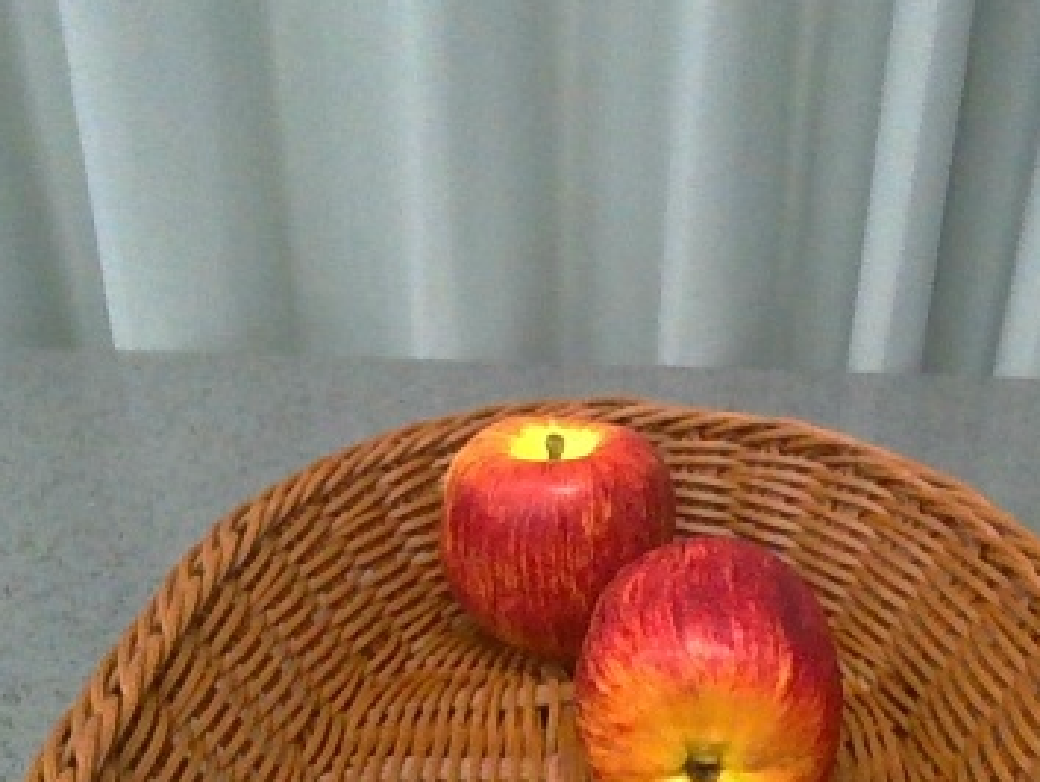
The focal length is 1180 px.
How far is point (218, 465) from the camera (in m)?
0.501
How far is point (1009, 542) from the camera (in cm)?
32.2
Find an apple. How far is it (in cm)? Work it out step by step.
Position in the image: (709, 677)
Edges: (577, 692), (841, 692)
Apparent size = 841 - 577 = 264 px
Real size: about 6.1 cm
Depth = focal length * real size / apparent size = 1180 * 6.1 / 264 = 27.3 cm
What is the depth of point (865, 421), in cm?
57.0
